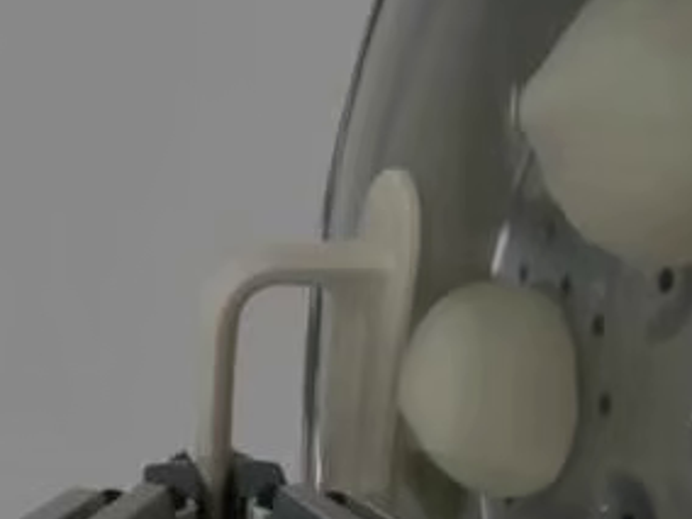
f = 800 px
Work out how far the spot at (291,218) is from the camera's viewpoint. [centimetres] 52.0 centimetres
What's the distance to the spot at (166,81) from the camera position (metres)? 0.478 metres
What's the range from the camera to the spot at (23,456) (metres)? 0.500 metres
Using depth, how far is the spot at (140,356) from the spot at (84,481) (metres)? 0.096 metres
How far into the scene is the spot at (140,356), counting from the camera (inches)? 20.1 inches
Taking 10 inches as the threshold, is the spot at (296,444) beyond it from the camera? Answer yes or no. yes
